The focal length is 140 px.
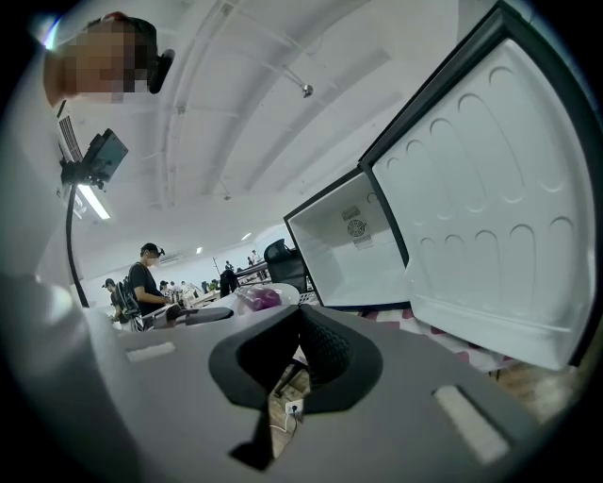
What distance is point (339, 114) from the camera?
2751 mm

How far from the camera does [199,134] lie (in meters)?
2.092

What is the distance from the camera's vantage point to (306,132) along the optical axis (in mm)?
3131

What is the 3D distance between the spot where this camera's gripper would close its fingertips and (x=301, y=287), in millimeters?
1086

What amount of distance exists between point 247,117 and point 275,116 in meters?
0.611

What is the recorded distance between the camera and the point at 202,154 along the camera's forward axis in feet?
8.434

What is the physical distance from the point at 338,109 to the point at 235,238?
506.9 cm

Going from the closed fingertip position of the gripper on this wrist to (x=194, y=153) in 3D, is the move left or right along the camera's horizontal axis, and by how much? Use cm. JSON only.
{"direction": "left", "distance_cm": 236.7}

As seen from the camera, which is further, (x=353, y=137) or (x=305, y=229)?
(x=353, y=137)

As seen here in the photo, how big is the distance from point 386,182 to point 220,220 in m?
5.177

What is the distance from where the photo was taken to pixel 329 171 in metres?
4.550

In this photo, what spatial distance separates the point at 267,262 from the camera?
143.0cm

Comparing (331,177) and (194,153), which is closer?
(194,153)

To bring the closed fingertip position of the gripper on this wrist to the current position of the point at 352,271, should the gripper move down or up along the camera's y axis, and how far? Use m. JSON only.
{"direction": "down", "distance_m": 0.123}

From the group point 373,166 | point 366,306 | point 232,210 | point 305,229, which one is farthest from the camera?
point 232,210

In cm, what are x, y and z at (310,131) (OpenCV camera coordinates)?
(22.6, -271.8, 312.7)

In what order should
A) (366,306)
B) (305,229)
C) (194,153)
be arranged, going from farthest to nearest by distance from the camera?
(194,153) > (305,229) > (366,306)

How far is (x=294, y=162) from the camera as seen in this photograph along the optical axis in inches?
161.61

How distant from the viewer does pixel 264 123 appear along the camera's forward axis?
2525 millimetres

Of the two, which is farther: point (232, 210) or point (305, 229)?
point (232, 210)

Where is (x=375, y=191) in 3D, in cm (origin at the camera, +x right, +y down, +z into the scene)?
(19.2, -12.3, 33.5)

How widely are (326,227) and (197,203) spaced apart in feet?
15.559

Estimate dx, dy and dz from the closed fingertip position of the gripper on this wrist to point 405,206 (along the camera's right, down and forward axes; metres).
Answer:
(0.237, -0.124, 0.164)

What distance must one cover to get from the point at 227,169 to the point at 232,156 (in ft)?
1.532

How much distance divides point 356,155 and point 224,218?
4.827 metres

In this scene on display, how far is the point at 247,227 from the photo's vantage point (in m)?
5.074

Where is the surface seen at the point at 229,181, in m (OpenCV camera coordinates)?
(-2.155, -1.696, 3.828)
